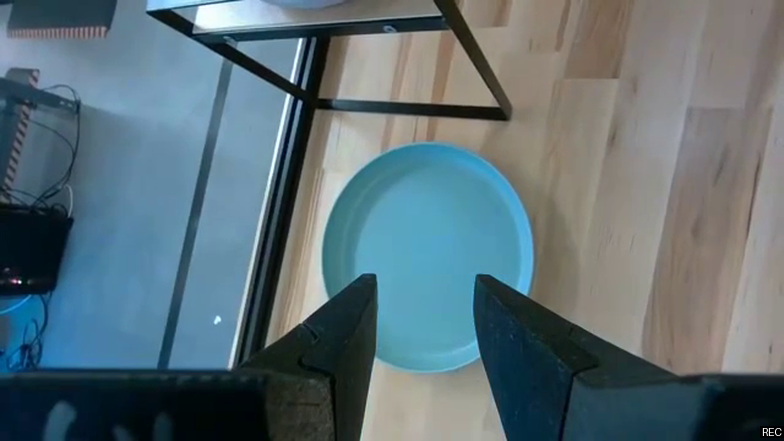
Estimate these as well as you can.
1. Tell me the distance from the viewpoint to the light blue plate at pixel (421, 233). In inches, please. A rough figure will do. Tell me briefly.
From the lens, the light blue plate at pixel (421, 233) is about 13 inches away.
